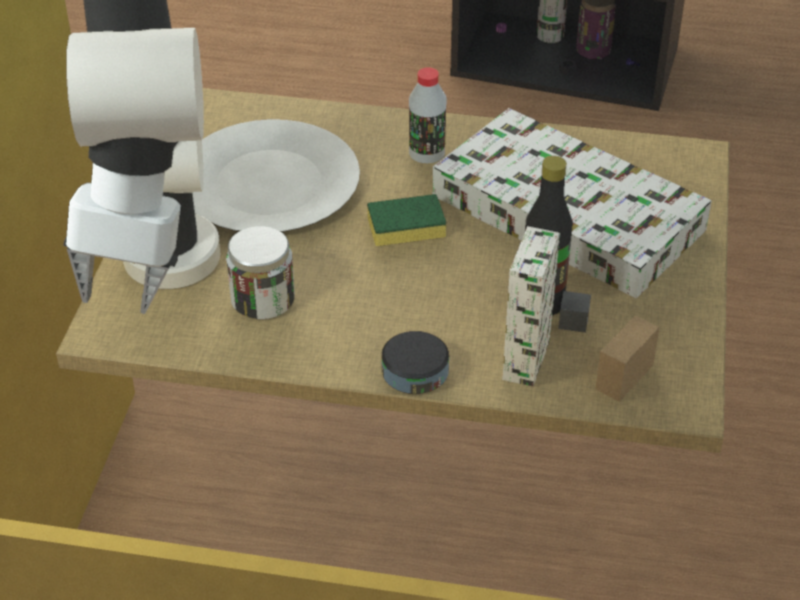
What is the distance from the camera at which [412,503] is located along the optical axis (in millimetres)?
2654

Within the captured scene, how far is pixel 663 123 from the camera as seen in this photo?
3.506 metres

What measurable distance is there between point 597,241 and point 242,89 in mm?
1833

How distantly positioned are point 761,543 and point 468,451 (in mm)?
553

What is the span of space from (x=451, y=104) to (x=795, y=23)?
3.205ft

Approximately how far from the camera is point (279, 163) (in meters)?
2.164

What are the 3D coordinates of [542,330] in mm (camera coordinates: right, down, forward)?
(175, 38, 1805)

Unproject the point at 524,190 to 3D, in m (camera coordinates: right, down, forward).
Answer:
(0.173, -0.152, 2.035)

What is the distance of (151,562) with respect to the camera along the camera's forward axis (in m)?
1.515

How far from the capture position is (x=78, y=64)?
1268mm

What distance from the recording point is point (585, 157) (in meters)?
2.090

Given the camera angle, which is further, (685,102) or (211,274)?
(685,102)

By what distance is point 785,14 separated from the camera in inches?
152.02

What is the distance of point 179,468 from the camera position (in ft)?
8.910

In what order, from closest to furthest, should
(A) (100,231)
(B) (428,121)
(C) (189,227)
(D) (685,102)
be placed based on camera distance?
(A) (100,231) < (C) (189,227) < (B) (428,121) < (D) (685,102)

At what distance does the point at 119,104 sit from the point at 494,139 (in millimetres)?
932

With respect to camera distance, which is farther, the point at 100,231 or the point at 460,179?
the point at 460,179
